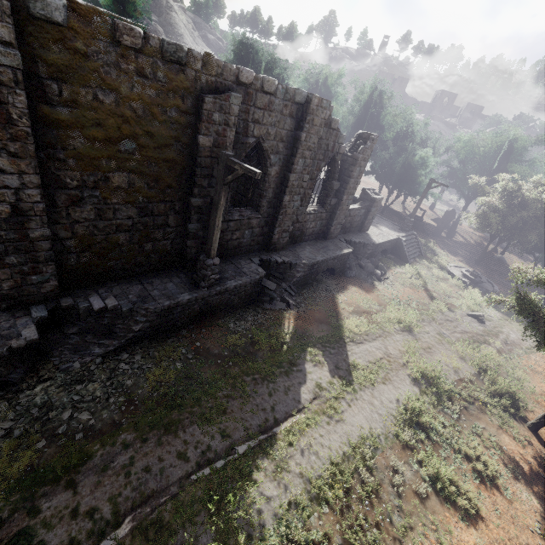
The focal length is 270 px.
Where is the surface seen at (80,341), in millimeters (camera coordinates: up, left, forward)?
(-2050, 5742, 8148)

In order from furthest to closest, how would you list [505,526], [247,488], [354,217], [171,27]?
[171,27]
[354,217]
[505,526]
[247,488]

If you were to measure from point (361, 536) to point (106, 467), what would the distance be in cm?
585

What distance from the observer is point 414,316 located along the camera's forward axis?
46.9 ft

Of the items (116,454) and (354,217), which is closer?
(116,454)

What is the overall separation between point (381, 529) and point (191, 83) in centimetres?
1242

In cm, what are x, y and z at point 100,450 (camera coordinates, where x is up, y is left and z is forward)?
(-400, 384, 611)

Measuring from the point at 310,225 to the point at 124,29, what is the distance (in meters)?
11.6

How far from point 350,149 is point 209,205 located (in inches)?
407

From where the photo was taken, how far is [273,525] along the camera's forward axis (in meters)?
5.86

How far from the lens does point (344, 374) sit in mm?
10219

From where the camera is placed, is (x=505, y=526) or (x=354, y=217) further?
(x=354, y=217)

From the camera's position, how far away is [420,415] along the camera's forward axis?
938 centimetres

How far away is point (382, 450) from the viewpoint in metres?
8.12

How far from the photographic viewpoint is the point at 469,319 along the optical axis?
56.3ft

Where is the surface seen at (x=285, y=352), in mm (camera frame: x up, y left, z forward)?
(-3036, -503, 10391)

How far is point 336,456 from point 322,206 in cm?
1260

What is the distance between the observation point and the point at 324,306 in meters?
13.8

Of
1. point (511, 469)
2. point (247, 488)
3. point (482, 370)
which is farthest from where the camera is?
point (482, 370)

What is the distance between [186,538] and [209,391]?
3135mm

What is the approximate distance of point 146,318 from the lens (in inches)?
336

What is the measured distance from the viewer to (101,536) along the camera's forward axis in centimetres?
502

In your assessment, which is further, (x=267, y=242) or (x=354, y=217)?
(x=354, y=217)
